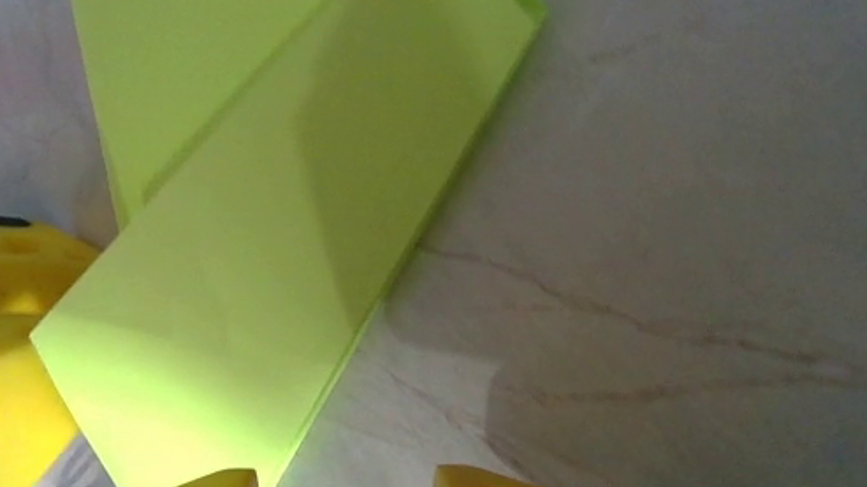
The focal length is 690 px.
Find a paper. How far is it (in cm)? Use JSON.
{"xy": [197, 347], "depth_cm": 10.1}
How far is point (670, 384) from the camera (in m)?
0.073
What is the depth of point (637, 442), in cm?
7.9
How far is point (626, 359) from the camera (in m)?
0.076
